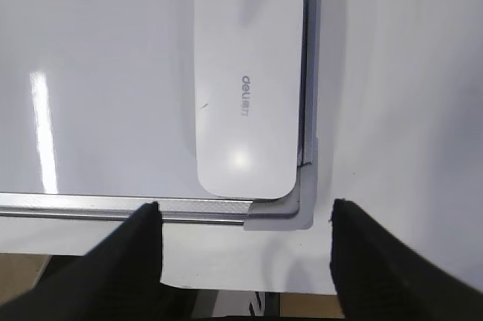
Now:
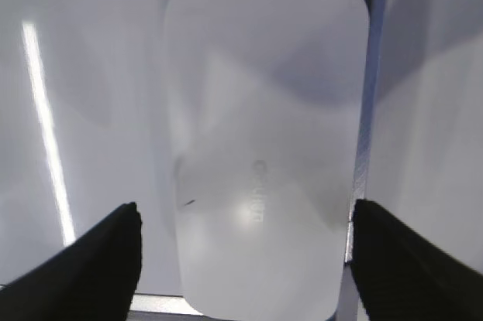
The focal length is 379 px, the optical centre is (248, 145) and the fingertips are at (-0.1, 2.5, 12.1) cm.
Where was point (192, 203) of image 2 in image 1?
[206, 106]
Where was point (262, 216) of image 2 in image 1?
[248, 111]
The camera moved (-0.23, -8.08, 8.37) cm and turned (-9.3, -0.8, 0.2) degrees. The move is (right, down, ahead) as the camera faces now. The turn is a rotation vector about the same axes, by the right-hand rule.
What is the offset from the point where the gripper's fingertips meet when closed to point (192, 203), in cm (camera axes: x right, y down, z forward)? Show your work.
In image 1: (206, 106)
Lens distortion: small
With the camera's turn undone = (206, 106) rotated by (9.3, 0.8, -0.2) degrees = (210, 42)
Disparity in y = 42 − 203 = -161 px
Pixels from centre = 42 − 145 = -103 px
Depth = (focal length × move down − pixels from centre × move ahead) ÷ disparity = (379 × (-8.08) − (-103) × 8.37) ÷ (-161) = (-3062.32 − (-862.11)) ÷ (-161) = -2200.21 ÷ (-161) = 13.7 cm
Right of the camera = (x − centre x) × depth ÷ focal length = (192 − 248) × 13.7 ÷ 379 = -2.0 cm
Down from the camera = (y − centre y) × depth ÷ focal length = (203 − 145) × 13.7 ÷ 379 = 2.1 cm
From the fingertips = (right, down, depth) − fingertips = (-2.0, 2.1, 13.7) − (-0.1, 2.5, 12.1) = (-1.9, -0.4, 1.6) cm
Between the fingers? no
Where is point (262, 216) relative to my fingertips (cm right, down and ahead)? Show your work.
In image 1: (248, 111)
Lens distortion: small
With the camera's turn undone = (248, 111) rotated by (9.3, 0.8, -0.2) degrees = (253, 47)
Disparity in y = 47 − 216 = -169 px
Pixels from centre = 47 − 145 = -98 px
Depth = (focal length × move down − pixels from centre × move ahead) ÷ disparity = (379 × (-8.08) − (-98) × 8.37) ÷ (-169) = (-3062.32 − (-820.26)) ÷ (-169) = -2242.06 ÷ (-169) = 13.3 cm
Right of the camera = (x − centre x) × depth ÷ focal length = (262 − 248) × 13.3 ÷ 379 = 0.5 cm
Down from the camera = (y − centre y) × depth ÷ focal length = (216 − 145) × 13.3 ÷ 379 = 2.5 cm
From the fingertips = (right, down, depth) − fingertips = (0.5, 2.5, 13.3) − (-0.1, 2.5, 12.1) = (0.6, 0.0, 1.2) cm
Between the fingers? maybe
